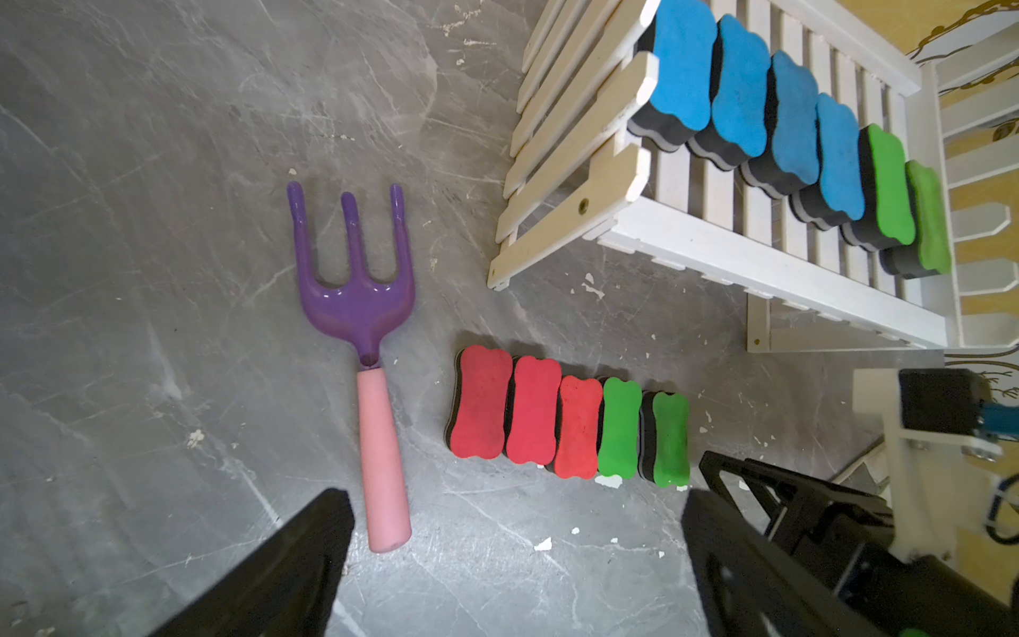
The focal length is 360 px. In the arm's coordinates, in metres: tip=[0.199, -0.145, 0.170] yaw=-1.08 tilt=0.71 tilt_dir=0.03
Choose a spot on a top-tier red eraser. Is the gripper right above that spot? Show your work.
Top-tier red eraser: pixel (475, 432)
Where the gripper would land: (425, 422)
Gap right in the picture ≈ 0.032 m
Gap up in the picture ≈ -0.004 m
Picture right, in the arm's axes = (cos(yaw), sin(yaw)) = (cos(-1.08), sin(-1.08)) = (0.471, -0.882)
Picture up, in the arm's axes = (-sin(yaw), cos(yaw)) = (0.882, 0.471)
Move = gap right × picture right + gap up × picture up = 0.032 × (0.471, -0.882) + (-0.004) × (0.882, 0.471) = (0.012, -0.030) m
Target = tip + move = (0.199, -0.145) + (0.012, -0.030) = (0.211, -0.175) m
Length of the move = √(0.012² + (-0.030)²) = 0.032 m
Lined up (within 0.02 m)? 0.032 ≥ 0.02, so no
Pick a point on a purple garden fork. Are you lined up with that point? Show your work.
Purple garden fork: pixel (355, 312)
Where the gripper would land: (425, 422)
Gap right in the picture ≈ -0.049 m
Gap up in the picture ≈ 0.069 m
Picture right, in the arm's axes = (cos(yaw), sin(yaw)) = (cos(-1.08), sin(-1.08)) = (0.471, -0.882)
Picture up, in the arm's axes = (-sin(yaw), cos(yaw)) = (0.882, 0.471)
Move = gap right × picture right + gap up × picture up = -0.049 × (0.471, -0.882) + 0.069 × (0.882, 0.471) = (0.038, 0.076) m
Target = tip + move = (0.199, -0.145) + (0.038, 0.076) = (0.237, -0.069) m
Length of the move = √(0.038² + 0.076²) = 0.085 m
Lined up (within 0.02 m)? 0.085 ≥ 0.02, so no
